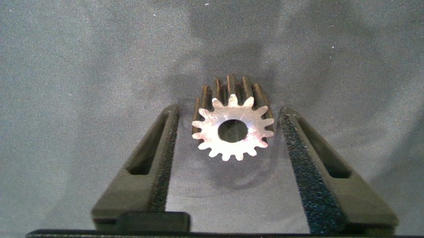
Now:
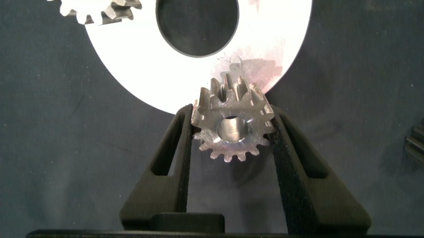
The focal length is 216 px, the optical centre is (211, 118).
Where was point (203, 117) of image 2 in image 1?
moved
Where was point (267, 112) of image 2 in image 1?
moved
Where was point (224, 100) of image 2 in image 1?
moved
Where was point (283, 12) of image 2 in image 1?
out of view
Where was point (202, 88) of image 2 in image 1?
moved
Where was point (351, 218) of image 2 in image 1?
on the gripper
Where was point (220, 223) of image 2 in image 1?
on the gripper
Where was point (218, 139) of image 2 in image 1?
moved
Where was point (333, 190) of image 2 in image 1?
on the gripper
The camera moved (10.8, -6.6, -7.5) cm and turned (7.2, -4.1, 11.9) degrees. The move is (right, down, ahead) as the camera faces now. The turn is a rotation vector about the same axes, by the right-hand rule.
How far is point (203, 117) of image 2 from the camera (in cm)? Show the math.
In image 1: it moved, so can't triangulate
Estimated depth ≈ 9.9 cm
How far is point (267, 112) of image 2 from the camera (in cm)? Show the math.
In image 1: it moved, so can't triangulate
Estimated depth ≈ 9.9 cm
